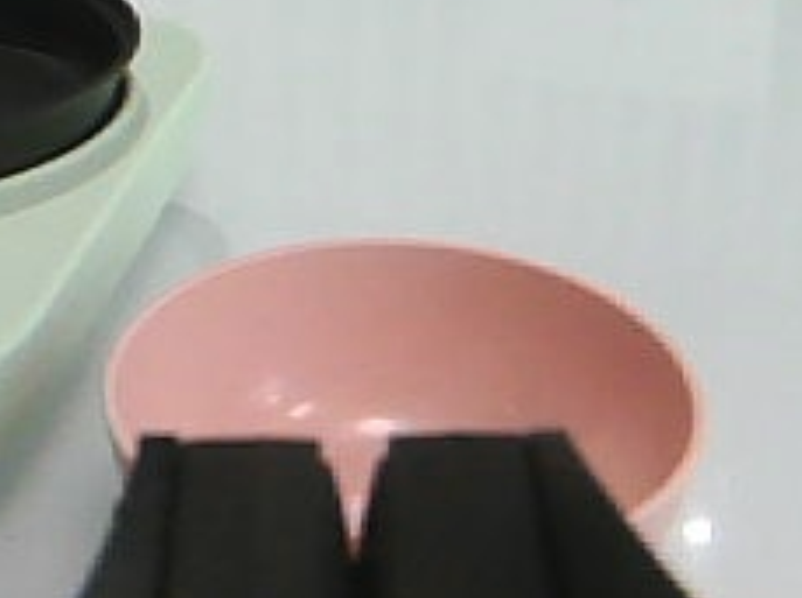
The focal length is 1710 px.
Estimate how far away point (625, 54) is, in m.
0.733
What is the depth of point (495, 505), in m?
0.109
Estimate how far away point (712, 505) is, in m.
0.438
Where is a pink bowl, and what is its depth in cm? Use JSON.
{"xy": [351, 347], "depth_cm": 43.5}
